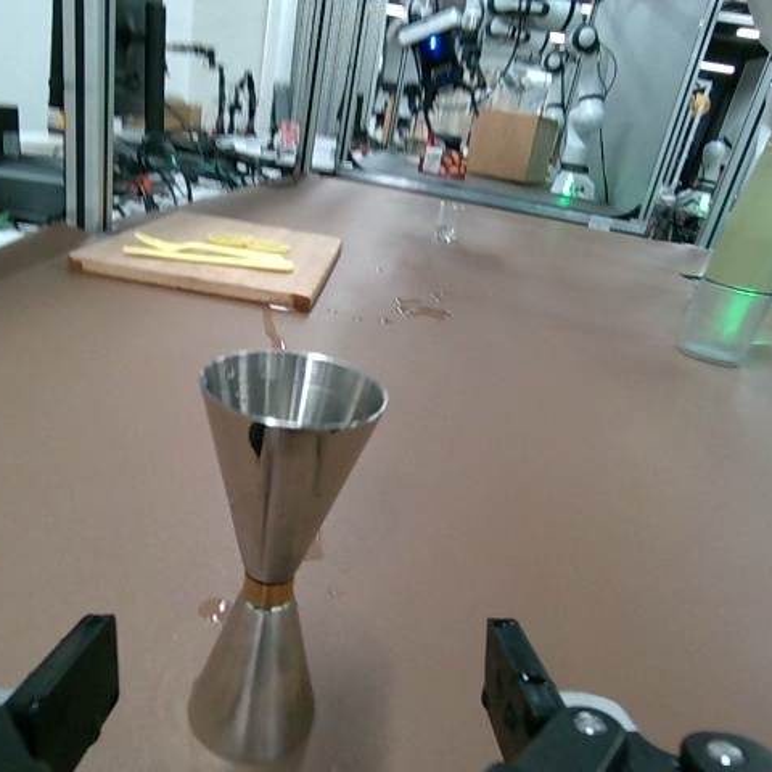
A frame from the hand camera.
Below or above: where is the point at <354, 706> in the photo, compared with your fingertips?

below

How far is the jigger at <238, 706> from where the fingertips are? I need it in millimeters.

48 mm

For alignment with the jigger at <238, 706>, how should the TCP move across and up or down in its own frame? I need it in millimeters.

22 mm left, then 36 mm down

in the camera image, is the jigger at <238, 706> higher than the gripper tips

no

